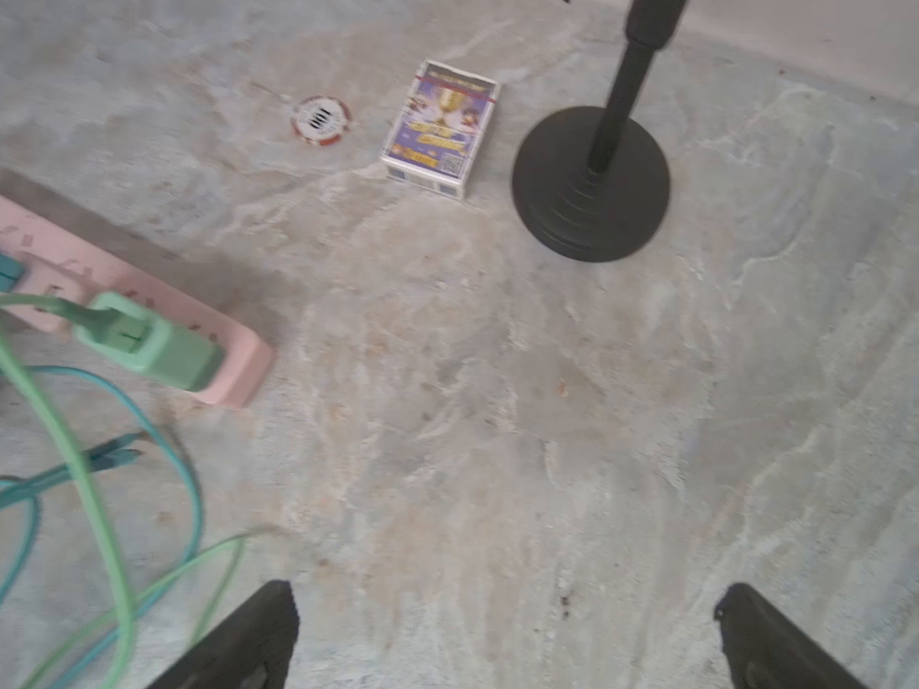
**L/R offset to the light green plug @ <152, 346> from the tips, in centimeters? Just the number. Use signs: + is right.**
-16.4

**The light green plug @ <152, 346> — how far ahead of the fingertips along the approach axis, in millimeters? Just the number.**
119

